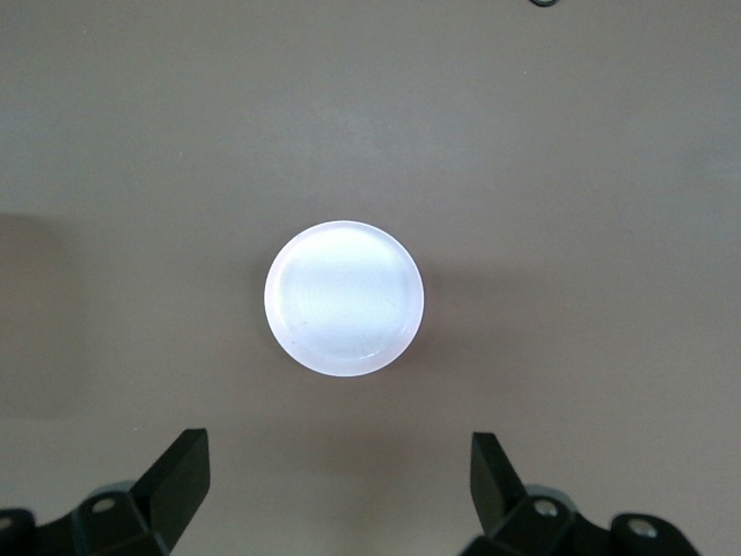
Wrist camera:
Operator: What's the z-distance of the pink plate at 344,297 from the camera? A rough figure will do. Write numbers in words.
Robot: five hundred thirty-five millimetres
